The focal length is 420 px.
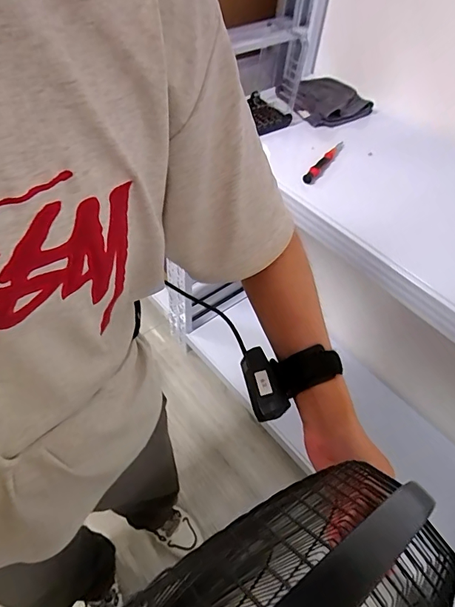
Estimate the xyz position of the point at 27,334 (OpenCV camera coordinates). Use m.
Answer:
(-0.123, 0.019, 0.258)

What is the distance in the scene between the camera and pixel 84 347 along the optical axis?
0.32 m

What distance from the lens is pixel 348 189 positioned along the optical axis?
45.66 inches

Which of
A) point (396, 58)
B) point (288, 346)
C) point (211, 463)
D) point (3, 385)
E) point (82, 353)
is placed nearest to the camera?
point (3, 385)

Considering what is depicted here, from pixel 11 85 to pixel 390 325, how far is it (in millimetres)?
1481

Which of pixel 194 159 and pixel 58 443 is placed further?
pixel 58 443

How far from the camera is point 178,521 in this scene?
3.839 ft

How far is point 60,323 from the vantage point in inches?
10.75

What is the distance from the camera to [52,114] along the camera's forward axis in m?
0.21

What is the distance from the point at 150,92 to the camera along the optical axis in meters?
0.25

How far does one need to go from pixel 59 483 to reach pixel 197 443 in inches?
40.96

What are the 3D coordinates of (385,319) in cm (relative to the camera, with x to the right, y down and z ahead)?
(55.8, 5.7, 148.9)

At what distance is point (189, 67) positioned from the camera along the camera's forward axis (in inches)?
10.41

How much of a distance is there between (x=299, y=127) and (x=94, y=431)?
29.80 inches

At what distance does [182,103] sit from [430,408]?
1470 millimetres

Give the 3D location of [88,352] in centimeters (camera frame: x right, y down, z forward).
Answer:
(-10.8, 3.8, 32.5)

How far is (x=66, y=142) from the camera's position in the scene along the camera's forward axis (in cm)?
22.0

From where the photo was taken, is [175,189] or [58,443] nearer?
[175,189]

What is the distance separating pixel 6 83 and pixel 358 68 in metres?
1.01

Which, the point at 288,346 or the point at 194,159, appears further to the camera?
the point at 288,346

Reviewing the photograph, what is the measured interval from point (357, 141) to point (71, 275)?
1.03 metres

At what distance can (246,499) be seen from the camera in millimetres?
1249

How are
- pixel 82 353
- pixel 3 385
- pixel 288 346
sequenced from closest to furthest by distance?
pixel 3 385, pixel 82 353, pixel 288 346
